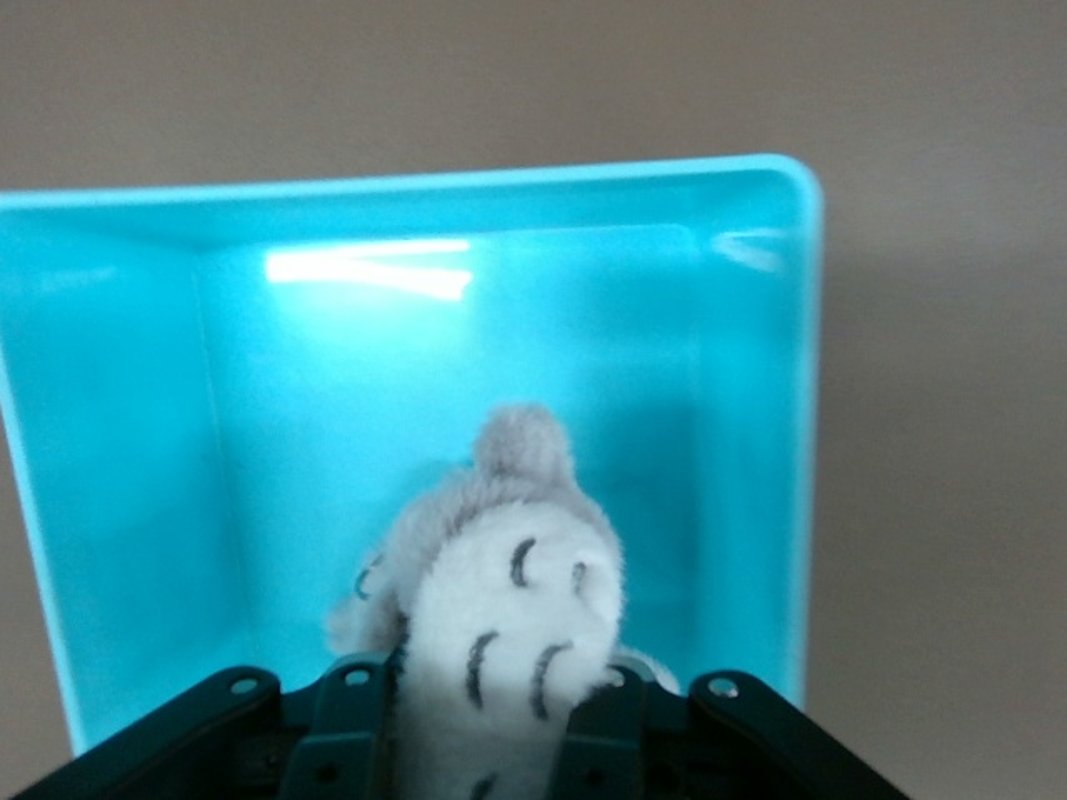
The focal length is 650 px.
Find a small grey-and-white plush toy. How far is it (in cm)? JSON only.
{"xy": [494, 579], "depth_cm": 12.1}
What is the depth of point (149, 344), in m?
0.25
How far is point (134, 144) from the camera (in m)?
0.27
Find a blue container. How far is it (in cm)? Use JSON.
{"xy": [245, 367], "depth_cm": 28.8}
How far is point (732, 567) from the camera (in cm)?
26.7
